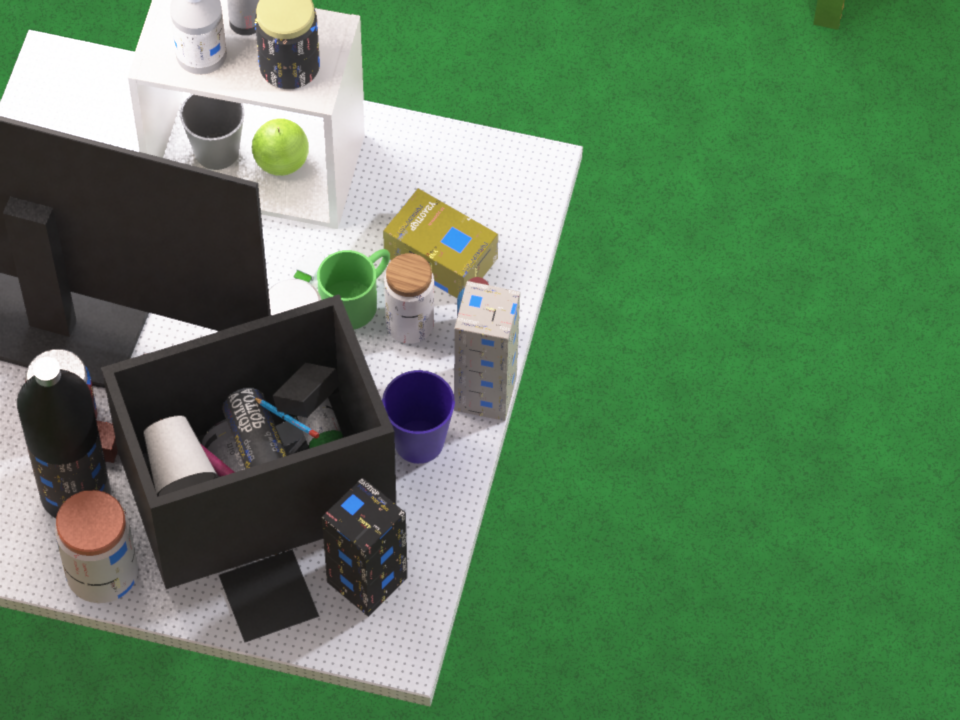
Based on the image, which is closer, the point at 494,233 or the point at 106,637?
the point at 494,233

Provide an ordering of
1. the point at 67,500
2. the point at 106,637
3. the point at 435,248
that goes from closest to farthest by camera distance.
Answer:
the point at 67,500, the point at 435,248, the point at 106,637

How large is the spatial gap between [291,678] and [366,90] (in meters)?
1.08

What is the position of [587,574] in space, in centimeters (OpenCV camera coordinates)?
(16.6, 33.2, 469.4)

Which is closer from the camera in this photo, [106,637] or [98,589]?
[98,589]

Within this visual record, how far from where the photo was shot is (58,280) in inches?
148.13

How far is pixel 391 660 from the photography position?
12.053 feet

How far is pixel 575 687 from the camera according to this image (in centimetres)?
460.0

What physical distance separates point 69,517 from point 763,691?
1.39 meters

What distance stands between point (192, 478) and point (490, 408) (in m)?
0.40

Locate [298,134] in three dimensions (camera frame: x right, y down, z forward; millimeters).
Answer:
(-237, -294, 3961)

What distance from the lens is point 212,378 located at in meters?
3.71

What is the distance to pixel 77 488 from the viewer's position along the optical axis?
368.6cm

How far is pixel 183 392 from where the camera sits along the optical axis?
3.71m

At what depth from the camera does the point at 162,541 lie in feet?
11.83

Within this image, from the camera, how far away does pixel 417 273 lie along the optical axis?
3791 millimetres

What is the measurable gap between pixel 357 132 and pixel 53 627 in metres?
1.08
